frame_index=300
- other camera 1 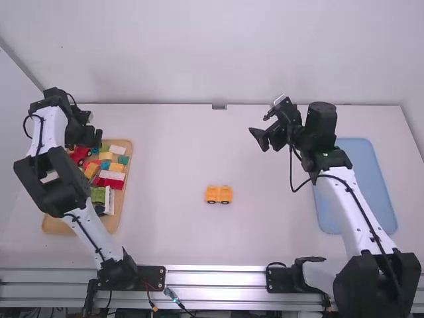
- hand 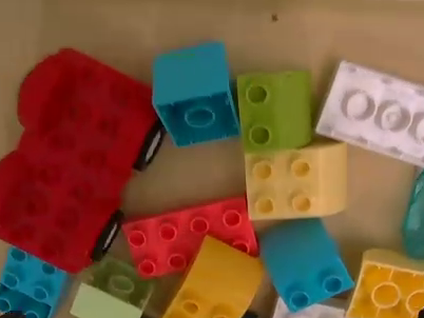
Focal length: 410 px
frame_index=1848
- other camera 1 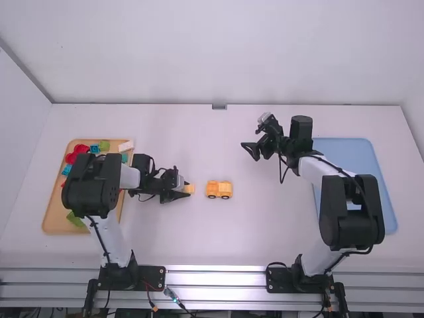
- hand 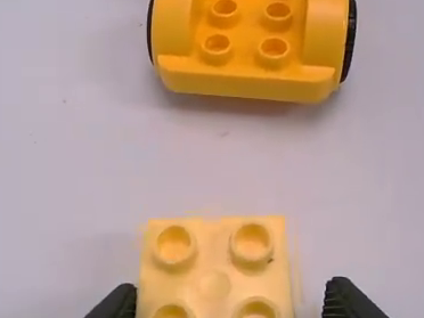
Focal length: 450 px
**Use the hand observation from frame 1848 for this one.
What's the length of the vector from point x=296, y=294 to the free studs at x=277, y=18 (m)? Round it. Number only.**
0.08

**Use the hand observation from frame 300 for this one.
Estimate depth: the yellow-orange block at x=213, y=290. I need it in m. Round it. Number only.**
0.19

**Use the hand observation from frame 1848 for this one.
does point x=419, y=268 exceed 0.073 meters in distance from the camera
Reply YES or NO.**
YES.

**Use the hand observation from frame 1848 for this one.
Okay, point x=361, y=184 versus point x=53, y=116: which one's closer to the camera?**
point x=361, y=184

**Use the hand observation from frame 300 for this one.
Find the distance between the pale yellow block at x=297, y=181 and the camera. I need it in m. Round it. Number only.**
0.18

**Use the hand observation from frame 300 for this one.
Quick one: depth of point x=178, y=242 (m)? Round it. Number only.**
0.20

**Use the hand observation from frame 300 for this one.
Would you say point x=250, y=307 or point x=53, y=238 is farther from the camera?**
point x=250, y=307

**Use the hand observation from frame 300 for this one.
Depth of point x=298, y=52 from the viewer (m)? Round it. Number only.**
0.19

